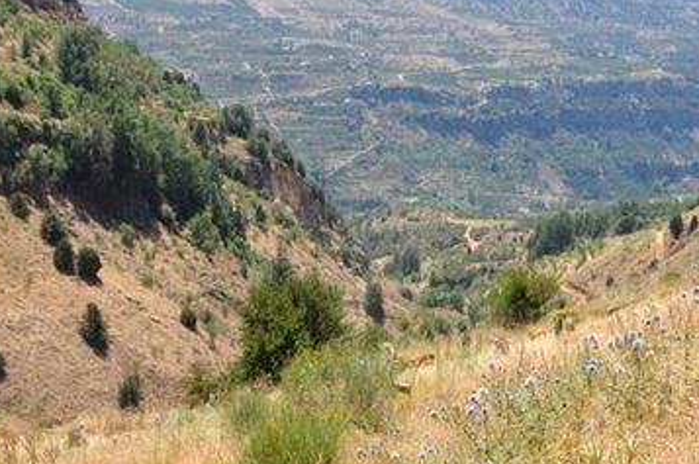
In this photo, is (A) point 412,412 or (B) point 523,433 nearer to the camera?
(B) point 523,433

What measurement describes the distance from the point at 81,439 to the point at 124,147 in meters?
66.4

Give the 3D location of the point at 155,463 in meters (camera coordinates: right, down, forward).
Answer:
(-2.07, 2.49, 11.04)

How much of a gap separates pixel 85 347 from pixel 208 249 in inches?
970

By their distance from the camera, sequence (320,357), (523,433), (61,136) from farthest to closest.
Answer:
(61,136)
(320,357)
(523,433)

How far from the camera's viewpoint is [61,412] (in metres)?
53.0

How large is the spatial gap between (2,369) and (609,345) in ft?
166

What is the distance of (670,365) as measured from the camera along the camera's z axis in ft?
22.8

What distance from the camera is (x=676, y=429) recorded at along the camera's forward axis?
20.5ft

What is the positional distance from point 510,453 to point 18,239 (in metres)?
62.6

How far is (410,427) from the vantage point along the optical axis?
33.2ft

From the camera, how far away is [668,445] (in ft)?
19.0

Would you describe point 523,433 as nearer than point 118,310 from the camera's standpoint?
Yes

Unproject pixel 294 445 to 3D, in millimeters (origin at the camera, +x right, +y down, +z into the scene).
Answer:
(-475, 1861, 8825)

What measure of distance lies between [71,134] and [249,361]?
54395 millimetres

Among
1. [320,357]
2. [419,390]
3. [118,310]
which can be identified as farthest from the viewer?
[118,310]

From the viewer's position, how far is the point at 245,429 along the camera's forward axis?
10749 mm

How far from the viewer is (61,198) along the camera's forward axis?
7373 cm

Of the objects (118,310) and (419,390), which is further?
(118,310)

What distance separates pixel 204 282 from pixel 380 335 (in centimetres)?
5712

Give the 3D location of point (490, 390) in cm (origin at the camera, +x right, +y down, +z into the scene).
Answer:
(96, 109, 685)

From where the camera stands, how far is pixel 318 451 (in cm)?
866

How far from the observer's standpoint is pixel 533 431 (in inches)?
238
